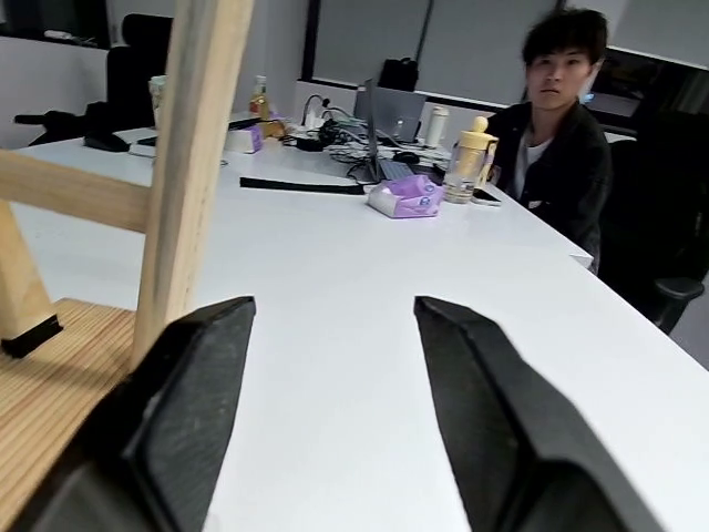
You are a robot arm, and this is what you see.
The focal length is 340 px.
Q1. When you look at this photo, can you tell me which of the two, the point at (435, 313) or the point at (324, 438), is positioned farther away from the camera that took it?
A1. point at (324, 438)

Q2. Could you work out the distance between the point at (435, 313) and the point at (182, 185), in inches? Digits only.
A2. 4.7

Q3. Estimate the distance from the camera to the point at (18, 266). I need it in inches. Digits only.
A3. 7.9

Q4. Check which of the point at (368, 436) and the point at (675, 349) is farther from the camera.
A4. point at (675, 349)

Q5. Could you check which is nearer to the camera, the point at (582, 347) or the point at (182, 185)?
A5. point at (182, 185)

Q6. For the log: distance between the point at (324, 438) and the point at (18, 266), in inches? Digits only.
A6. 8.5

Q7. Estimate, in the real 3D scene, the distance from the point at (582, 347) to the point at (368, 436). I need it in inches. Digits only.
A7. 10.1

